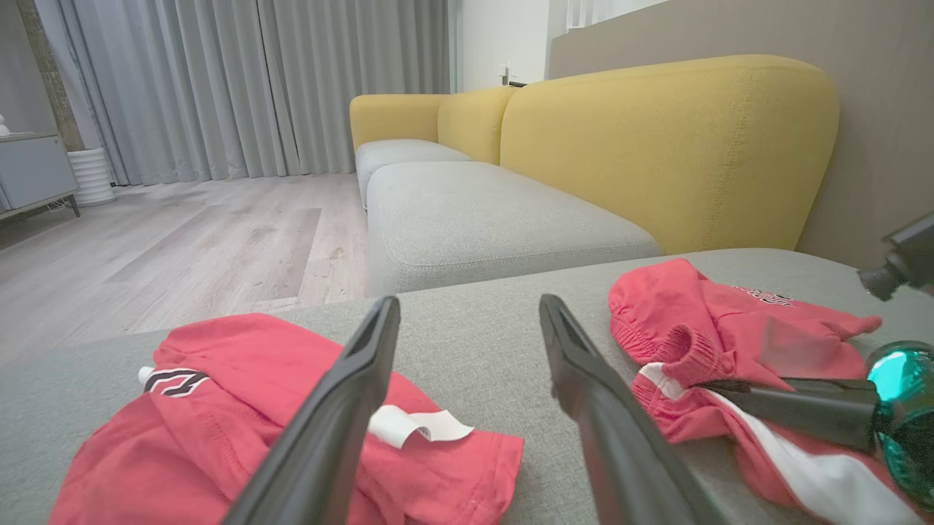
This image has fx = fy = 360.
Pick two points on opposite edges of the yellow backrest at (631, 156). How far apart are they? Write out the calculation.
Physical size ≈ 107.9 cm
Edge pixels: (500, 162), (831, 149)
Size in the image = √((831 - 500)² + (162 - 149)²) = 331 px
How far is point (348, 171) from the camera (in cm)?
330.9
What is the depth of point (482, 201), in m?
0.813
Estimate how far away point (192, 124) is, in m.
2.809
